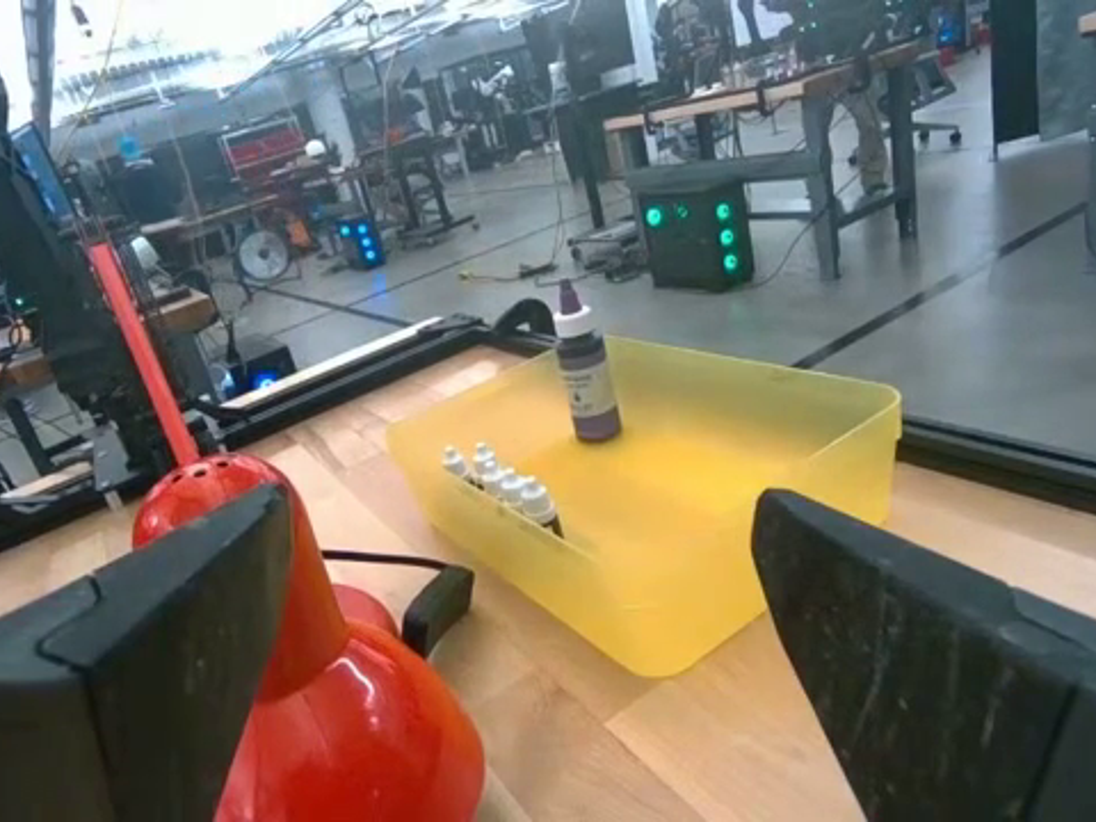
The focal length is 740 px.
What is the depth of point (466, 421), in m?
0.52
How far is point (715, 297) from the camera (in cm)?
320.8
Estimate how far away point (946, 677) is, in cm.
7.0
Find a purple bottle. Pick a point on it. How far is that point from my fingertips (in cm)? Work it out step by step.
Where the fingertips would meet: at (529, 540), depth ≈ 10.9 cm
Purple bottle: at (585, 377), depth ≈ 52.3 cm
Ahead = object depth − fingertip depth = 52.3 − 10.9 = 41.4 cm
Right of the fingertips ≈ 8.0 cm
Down from the fingertips ≈ -4.4 cm
Distance = √(ahead² + right² + down²) = √(41.4² + 8.0² + (-4.4)²) = 42.4 cm
